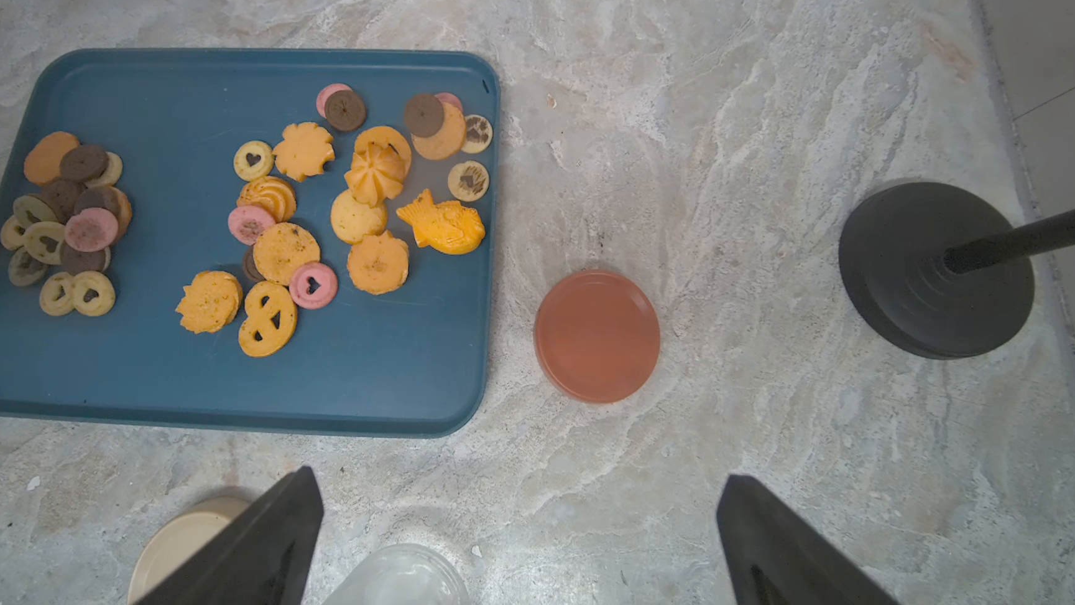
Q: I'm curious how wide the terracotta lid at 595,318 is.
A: 8.3 centimetres
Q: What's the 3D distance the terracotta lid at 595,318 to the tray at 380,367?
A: 15.2 centimetres
